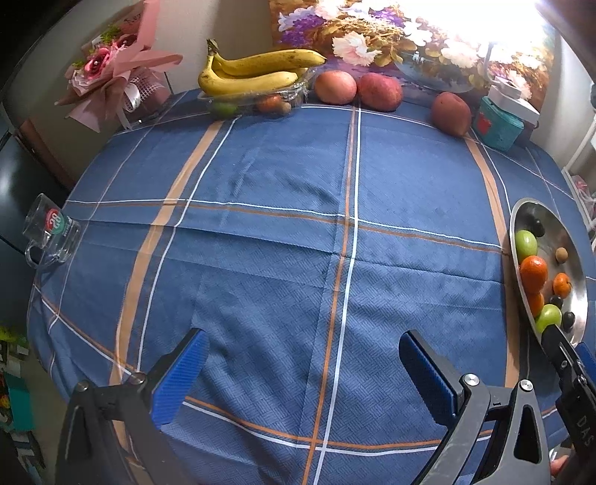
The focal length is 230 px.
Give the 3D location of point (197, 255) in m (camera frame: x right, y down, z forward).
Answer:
(-0.109, -0.007, 0.221)

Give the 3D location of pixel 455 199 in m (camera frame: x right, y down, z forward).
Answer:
(0.191, -0.077, 0.229)

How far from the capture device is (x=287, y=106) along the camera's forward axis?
296mm

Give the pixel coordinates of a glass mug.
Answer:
[50,239]

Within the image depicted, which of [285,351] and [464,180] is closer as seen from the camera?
[285,351]

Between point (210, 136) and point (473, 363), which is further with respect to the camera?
point (210, 136)

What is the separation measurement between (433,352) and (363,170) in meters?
0.228

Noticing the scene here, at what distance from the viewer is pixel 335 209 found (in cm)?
23.2

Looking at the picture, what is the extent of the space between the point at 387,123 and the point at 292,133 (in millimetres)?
151

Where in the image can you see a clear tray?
(253,103)

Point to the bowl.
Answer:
[576,261]

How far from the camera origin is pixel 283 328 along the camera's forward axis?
7.41 inches

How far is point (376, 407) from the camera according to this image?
0.508ft

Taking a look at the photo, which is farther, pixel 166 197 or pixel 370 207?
pixel 166 197

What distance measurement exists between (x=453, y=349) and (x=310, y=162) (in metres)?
0.259

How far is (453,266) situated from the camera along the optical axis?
0.198 m

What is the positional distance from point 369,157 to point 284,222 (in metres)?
0.142

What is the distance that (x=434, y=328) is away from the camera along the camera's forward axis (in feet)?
0.582

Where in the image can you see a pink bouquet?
(116,78)

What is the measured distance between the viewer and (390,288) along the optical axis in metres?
0.196

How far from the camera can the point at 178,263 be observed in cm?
21.9
